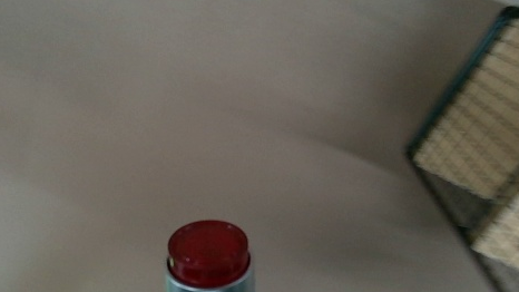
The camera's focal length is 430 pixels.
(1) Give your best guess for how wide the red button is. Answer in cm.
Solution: 2.3
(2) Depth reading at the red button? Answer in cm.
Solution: 12.4
